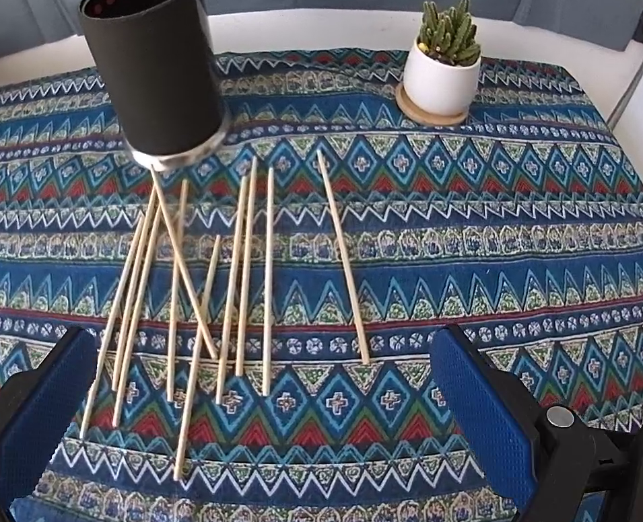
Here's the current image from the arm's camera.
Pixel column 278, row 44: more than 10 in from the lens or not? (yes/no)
yes
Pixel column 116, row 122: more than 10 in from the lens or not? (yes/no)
yes
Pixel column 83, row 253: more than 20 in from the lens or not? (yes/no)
no
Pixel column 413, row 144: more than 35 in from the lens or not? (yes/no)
no
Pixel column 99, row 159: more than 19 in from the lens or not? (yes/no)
no
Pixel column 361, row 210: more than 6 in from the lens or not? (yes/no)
yes
